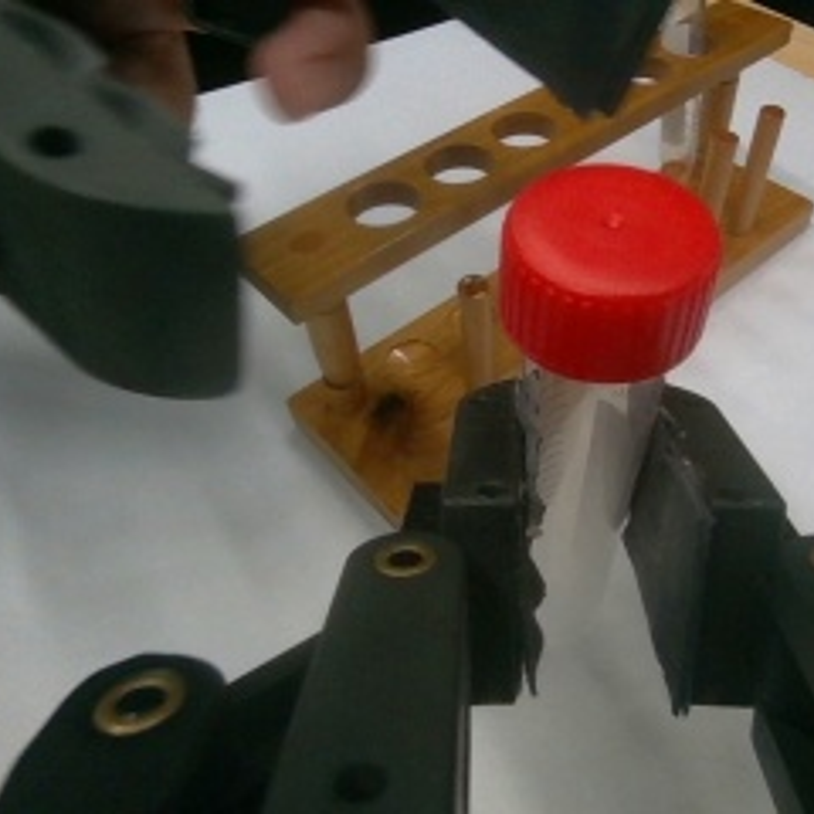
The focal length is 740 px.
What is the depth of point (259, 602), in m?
0.229
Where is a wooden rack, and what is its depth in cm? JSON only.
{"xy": [469, 205], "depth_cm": 22.1}
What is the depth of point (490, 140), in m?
0.240
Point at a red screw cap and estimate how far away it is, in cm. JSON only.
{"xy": [608, 283], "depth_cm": 5.3}
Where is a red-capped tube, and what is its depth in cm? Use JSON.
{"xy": [608, 340], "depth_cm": 5.7}
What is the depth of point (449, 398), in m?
0.262
